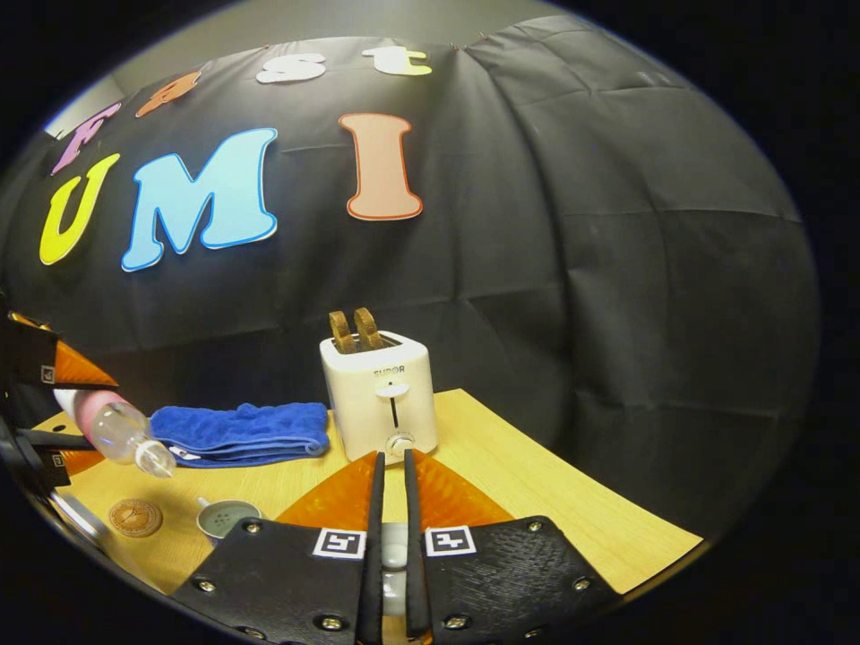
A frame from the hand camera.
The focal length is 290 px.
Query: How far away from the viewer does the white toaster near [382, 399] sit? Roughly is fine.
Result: 309mm.
